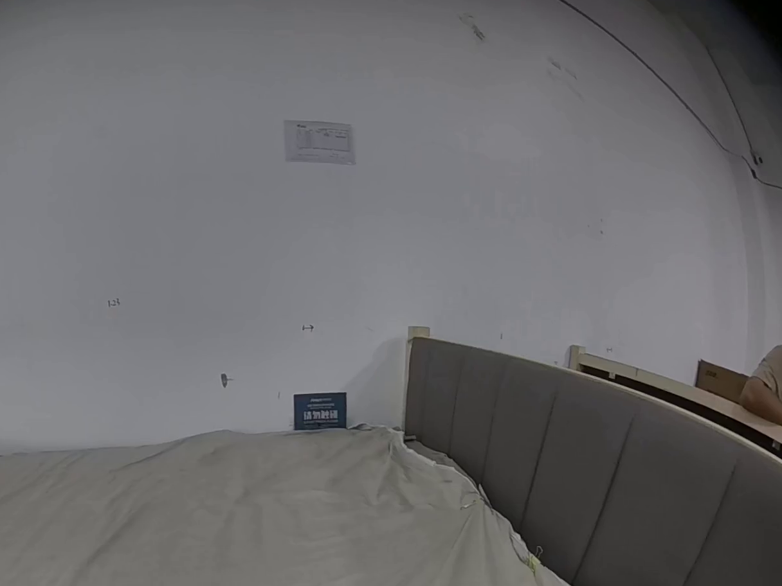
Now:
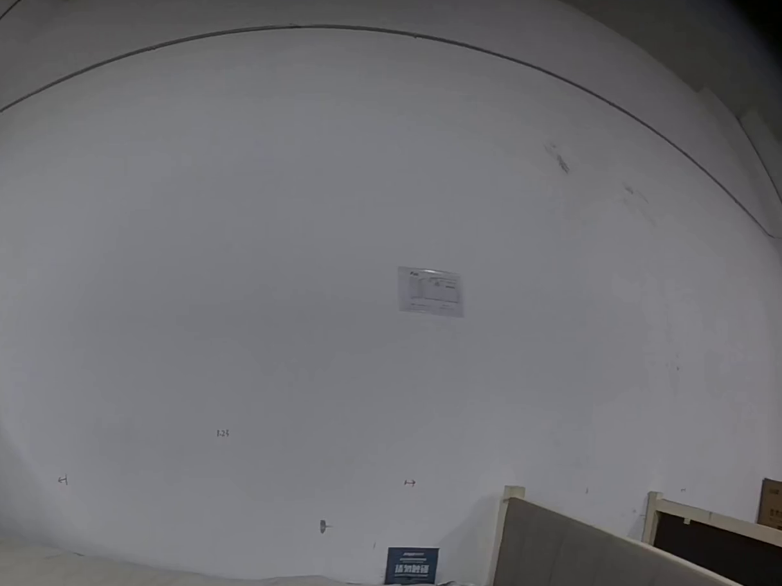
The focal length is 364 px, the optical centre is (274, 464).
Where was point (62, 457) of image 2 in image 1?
out of view
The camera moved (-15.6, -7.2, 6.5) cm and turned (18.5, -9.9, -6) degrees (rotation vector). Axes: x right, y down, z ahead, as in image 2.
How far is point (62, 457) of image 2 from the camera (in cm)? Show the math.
Match in image 1: out of view, so can't triangulate
Depth ~ 120.8 cm
